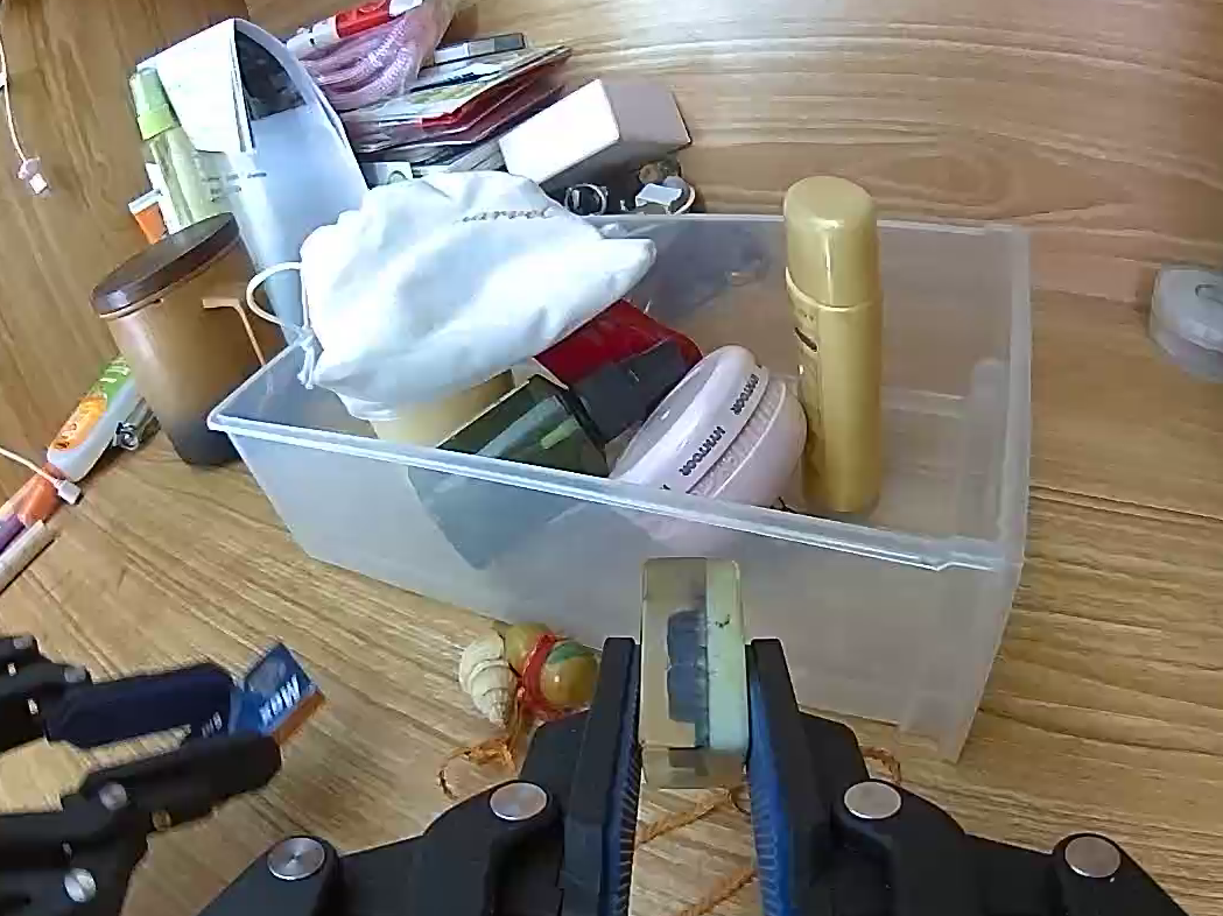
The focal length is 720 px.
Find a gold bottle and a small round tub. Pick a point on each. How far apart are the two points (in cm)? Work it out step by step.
Gold bottle: at (833, 343), depth ≈ 18.8 cm
Small round tub: at (1206, 319), depth ≈ 25.6 cm
Offset across the image ≈ 19.9 cm
Depth offset = 25.6 - 18.8 = 6.8 cm
Straight-line distance = √(offset across the image² + depth offset²) = √(19.9² + 6.8²) = 21.0 cm
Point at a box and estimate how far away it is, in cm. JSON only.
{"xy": [276, 698], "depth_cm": 16.1}
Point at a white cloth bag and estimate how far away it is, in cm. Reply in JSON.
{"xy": [451, 284], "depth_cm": 20.0}
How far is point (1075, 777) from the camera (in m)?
0.156
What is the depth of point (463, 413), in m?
0.230
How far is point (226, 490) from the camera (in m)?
0.312
